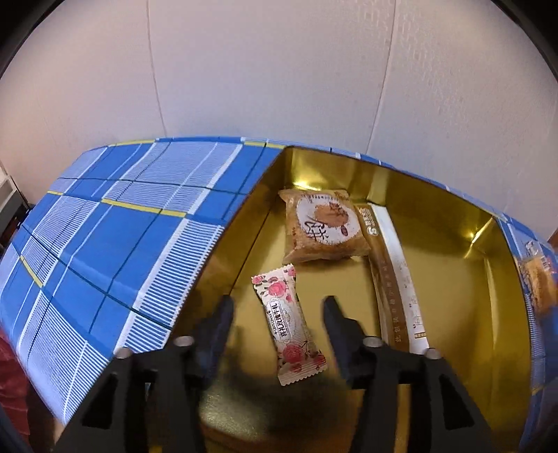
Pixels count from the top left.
- Looking at this photo, what's the depth of the round pastry pack near column 322, row 226?
- ~167 millimeters
- ok so the gold box near column 453, row 278 and the pink rose-print candy near column 287, row 324, which one is further away from the camera in this shot
- the gold box
- When you look at this photo, can you tell me which of the two, pixel column 289, row 320 or pixel column 127, row 283, is positioned farther away from the camera that took it?
- pixel column 127, row 283
- Need to know if pixel column 294, row 340 is further from the camera than pixel column 322, row 232. Return a boolean.
- false
- How far off is the long brown-and-white stick pack near column 394, row 275 from whoever took this picture?
- ~156 millimeters
